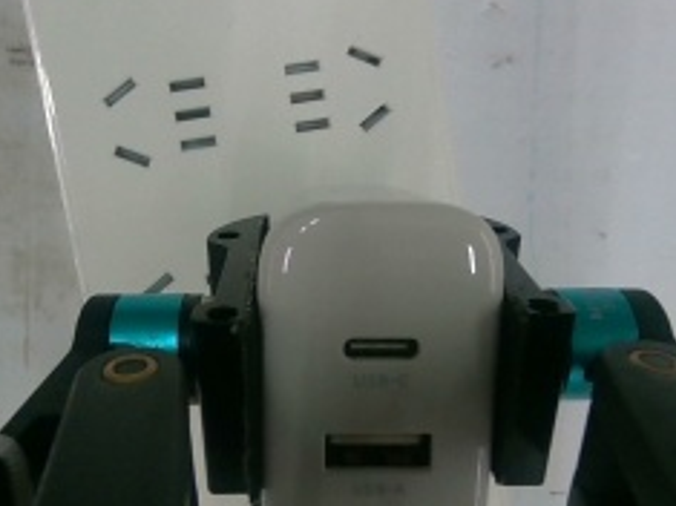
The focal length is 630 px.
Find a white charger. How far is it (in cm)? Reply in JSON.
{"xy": [381, 268], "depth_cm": 9.0}
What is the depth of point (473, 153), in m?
0.173
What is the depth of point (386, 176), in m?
0.140
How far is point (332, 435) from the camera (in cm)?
9.4
